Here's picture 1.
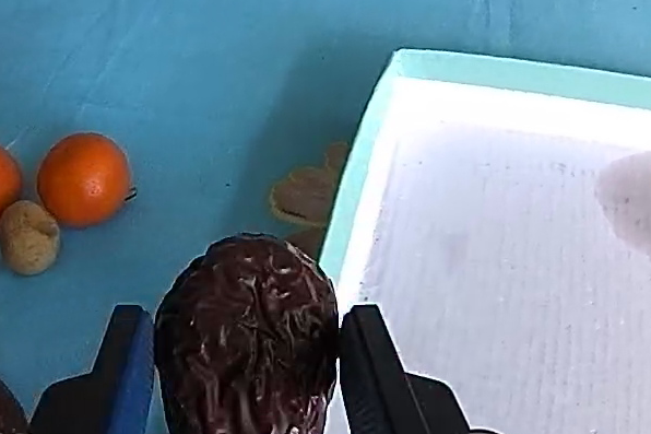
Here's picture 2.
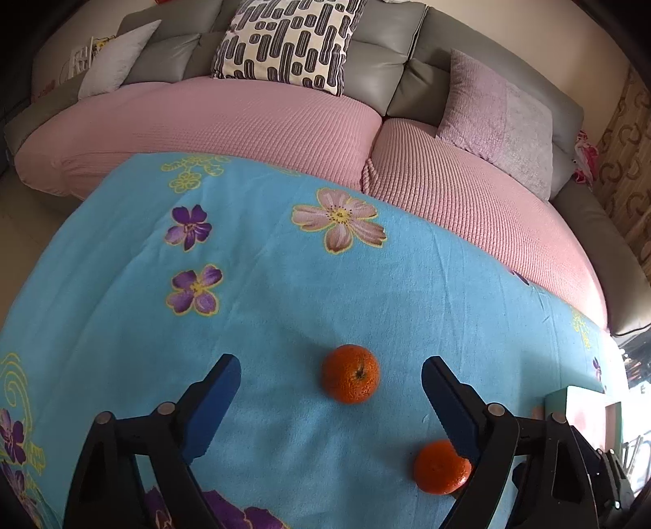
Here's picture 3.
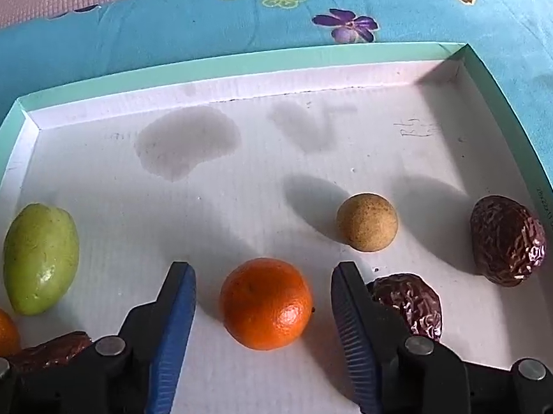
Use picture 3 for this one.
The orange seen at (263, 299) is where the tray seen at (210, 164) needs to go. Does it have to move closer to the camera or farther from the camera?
Closer

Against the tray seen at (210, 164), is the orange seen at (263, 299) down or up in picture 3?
Down

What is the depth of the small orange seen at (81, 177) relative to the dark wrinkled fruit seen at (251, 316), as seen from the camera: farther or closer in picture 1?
Farther

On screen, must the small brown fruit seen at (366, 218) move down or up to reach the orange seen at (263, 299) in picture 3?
Down

